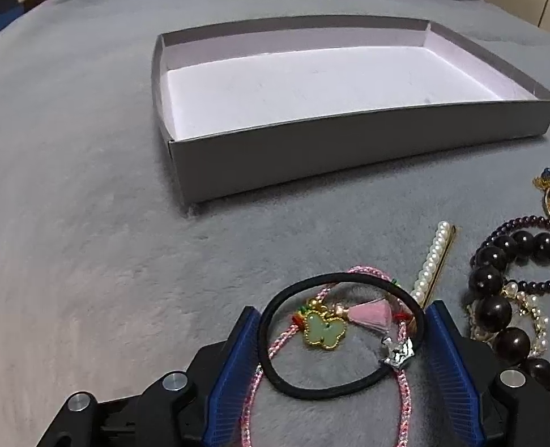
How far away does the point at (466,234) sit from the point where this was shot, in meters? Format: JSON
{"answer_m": 0.152}

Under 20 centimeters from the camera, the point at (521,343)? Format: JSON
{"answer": true}

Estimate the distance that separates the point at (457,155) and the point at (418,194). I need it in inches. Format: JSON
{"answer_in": 2.2}

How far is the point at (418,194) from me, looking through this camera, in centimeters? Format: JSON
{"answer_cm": 17.2}

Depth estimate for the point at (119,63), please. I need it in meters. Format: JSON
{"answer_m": 0.310}

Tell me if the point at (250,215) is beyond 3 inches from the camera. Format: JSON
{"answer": true}

